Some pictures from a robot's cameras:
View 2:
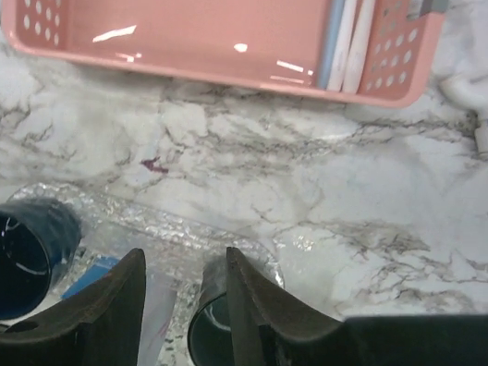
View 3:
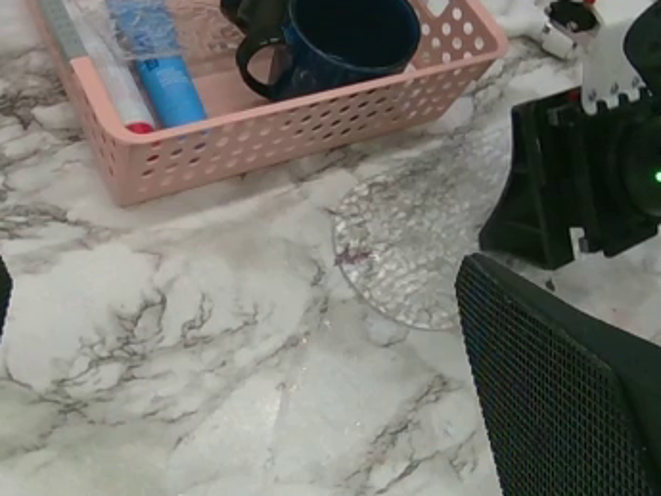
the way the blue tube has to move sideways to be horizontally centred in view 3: right.
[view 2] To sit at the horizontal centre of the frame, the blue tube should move left.
